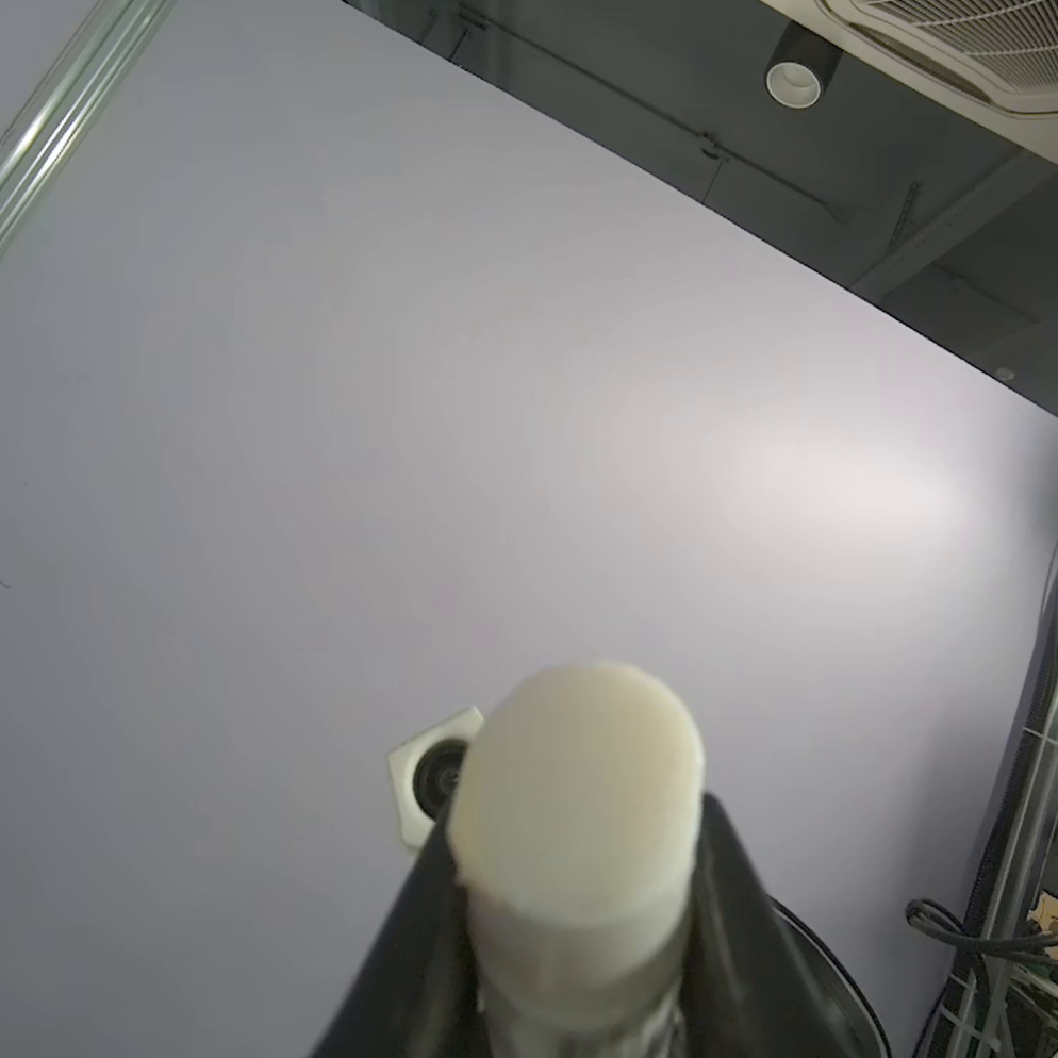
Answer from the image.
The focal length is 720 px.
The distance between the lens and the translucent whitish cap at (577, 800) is 71 mm.
